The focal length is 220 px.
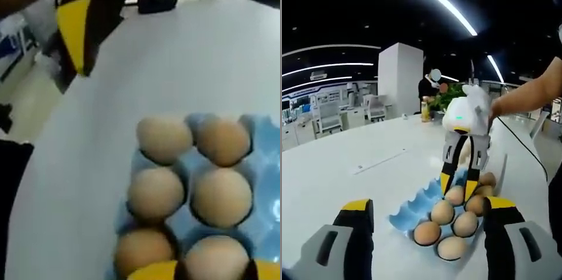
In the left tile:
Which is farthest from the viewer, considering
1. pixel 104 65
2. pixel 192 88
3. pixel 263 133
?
pixel 104 65

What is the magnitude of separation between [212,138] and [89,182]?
5.38 inches

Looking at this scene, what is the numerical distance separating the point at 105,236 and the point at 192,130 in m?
0.12

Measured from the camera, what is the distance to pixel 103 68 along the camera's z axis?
0.36m

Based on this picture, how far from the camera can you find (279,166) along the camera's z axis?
0.13 metres

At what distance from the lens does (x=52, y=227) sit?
20.9 centimetres

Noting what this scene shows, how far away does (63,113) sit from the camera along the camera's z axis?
0.32 m

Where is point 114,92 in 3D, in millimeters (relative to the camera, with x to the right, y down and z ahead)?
(-38, -65, 298)

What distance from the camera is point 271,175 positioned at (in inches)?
5.05

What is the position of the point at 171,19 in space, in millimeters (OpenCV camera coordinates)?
(47, -258, 409)

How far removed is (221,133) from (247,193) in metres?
0.05

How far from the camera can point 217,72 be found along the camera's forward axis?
25.2 cm

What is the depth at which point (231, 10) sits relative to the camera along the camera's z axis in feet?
1.21

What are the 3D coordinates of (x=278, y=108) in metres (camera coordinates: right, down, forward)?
(0.140, -0.037, 0.189)

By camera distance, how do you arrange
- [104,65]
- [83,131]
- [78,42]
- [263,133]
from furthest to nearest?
[104,65]
[83,131]
[263,133]
[78,42]

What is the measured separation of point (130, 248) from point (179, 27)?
382 mm

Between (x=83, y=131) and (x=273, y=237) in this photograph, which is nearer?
(x=273, y=237)

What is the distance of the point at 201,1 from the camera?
0.44 m

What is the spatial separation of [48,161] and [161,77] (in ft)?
0.61

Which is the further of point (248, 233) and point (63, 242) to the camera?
point (63, 242)

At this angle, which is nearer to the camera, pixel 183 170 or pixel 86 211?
pixel 183 170

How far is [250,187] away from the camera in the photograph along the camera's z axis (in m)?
0.13

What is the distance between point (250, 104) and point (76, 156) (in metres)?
0.21
